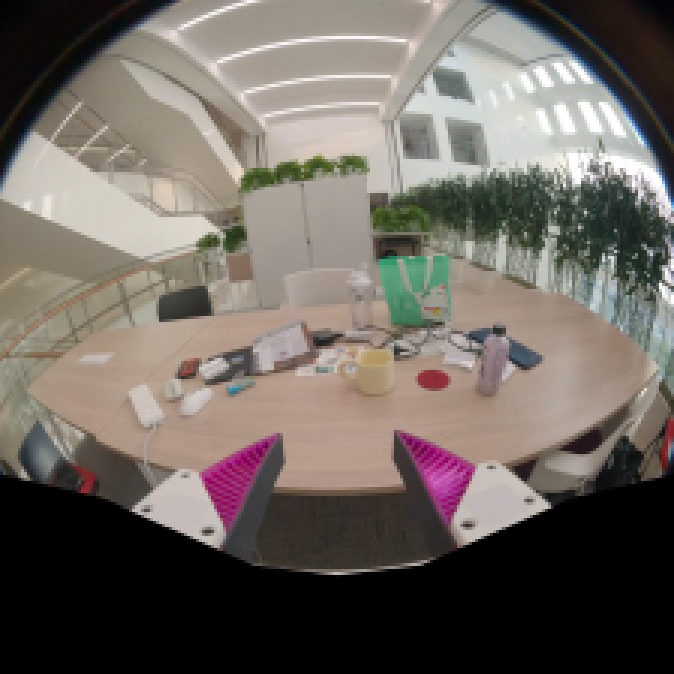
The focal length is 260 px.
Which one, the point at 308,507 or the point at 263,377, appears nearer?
the point at 263,377

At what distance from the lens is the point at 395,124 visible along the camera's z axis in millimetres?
5668

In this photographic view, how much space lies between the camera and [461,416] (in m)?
0.516

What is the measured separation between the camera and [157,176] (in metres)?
3.564

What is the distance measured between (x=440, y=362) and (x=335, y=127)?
8.465m

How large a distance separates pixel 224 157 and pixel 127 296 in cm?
478.6

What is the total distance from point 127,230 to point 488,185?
553.6 cm

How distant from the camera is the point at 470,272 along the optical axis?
373.2cm

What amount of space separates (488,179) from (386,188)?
470.7 centimetres

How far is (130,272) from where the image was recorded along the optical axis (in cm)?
322.5

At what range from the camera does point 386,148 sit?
636.0 cm

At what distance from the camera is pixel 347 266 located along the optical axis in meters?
3.306

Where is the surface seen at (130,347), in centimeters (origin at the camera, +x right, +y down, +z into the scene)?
(-114.5, 6.6, 110.5)

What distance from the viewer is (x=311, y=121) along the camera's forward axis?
6116mm

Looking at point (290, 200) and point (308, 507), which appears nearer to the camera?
point (308, 507)

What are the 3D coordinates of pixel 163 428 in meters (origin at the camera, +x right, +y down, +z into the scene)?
(-0.458, 0.245, 0.543)

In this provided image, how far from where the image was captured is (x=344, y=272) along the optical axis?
4.510ft

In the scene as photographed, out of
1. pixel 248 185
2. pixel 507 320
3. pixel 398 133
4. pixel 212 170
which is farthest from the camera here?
pixel 398 133

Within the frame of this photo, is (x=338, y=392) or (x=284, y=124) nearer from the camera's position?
(x=338, y=392)

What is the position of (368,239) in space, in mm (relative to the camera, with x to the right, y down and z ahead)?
(378, -1218, 3162)

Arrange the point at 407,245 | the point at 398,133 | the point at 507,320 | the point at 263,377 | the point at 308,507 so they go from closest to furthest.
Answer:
the point at 263,377
the point at 507,320
the point at 308,507
the point at 407,245
the point at 398,133

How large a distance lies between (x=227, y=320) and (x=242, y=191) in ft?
8.244

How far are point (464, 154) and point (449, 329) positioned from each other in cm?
684.0
